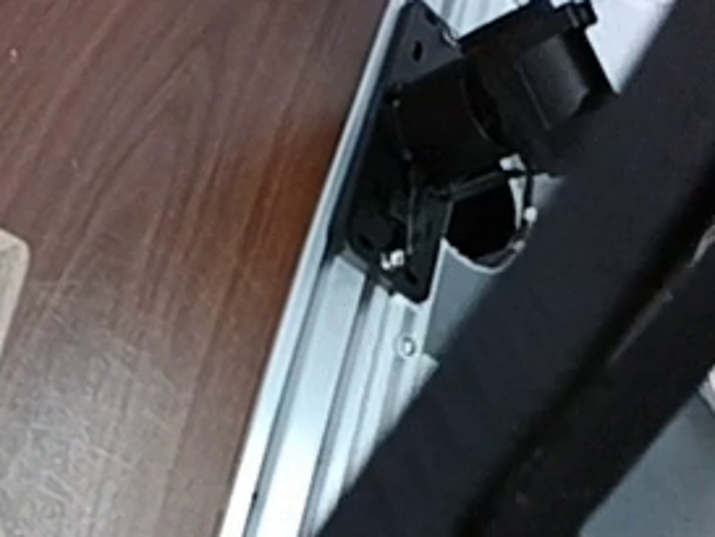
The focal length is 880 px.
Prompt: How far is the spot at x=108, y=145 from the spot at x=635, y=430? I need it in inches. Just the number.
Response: 12.3

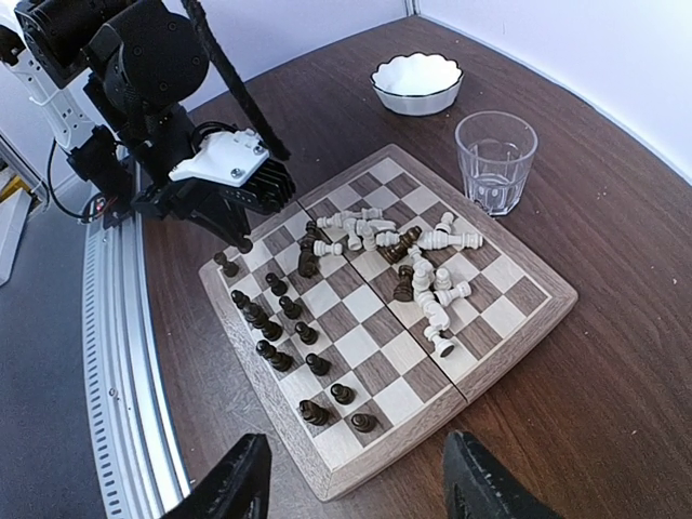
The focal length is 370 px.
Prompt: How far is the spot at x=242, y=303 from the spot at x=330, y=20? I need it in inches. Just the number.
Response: 27.8

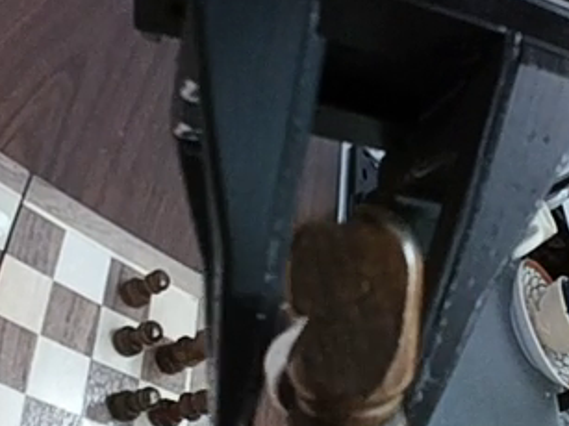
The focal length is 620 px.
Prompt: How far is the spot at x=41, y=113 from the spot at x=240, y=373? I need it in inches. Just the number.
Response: 12.4

